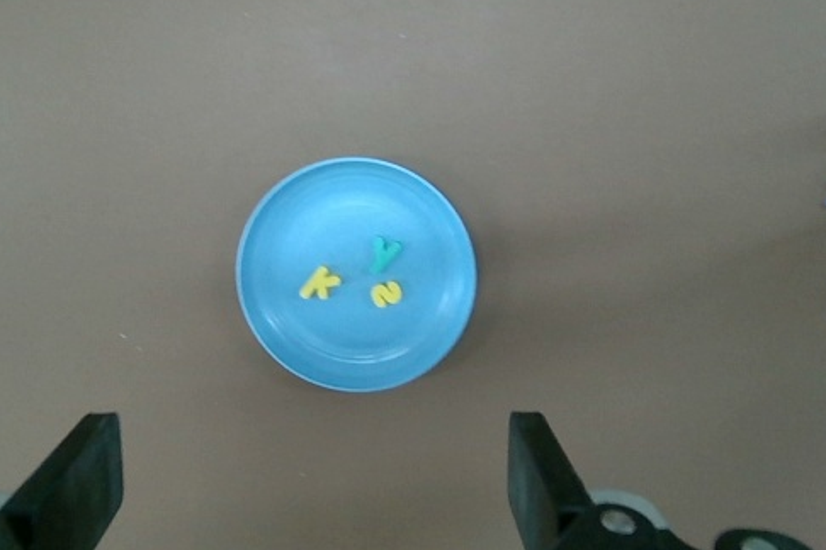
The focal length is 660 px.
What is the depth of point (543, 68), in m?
0.55
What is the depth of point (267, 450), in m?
0.59
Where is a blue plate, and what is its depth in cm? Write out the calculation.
Pixel: (325, 214)
Edge pixels: (237, 275), (475, 275)
Apparent size = 475 - 237 = 238 px
Actual size: about 19.7 cm
Depth = focal length * actual size / apparent size = 660 * 19.7 / 238 = 54.6 cm
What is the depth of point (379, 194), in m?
0.56
